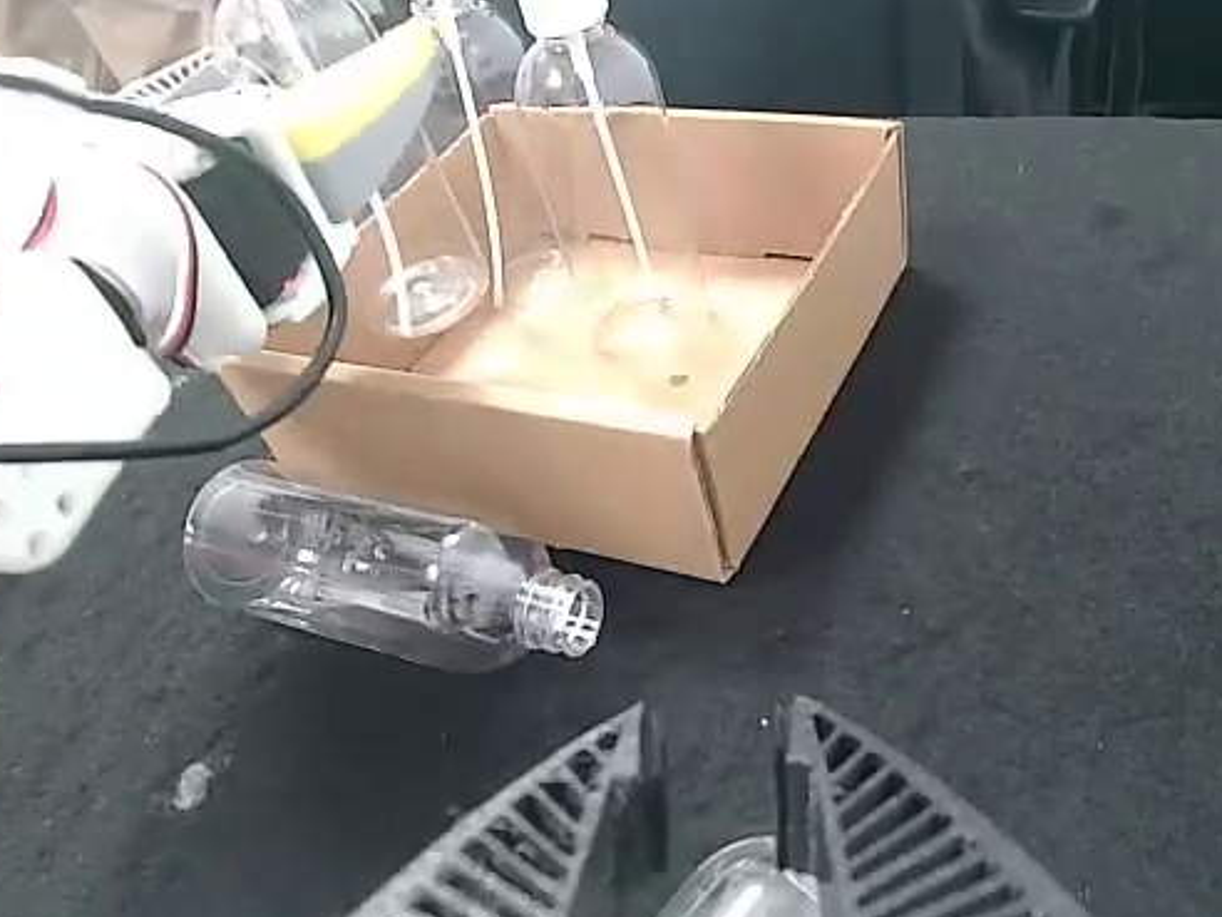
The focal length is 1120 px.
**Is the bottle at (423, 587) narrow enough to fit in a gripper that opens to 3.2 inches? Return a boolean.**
True

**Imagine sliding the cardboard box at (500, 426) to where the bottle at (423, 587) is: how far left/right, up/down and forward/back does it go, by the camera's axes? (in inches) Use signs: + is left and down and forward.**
+0.6, +1.5, -0.2

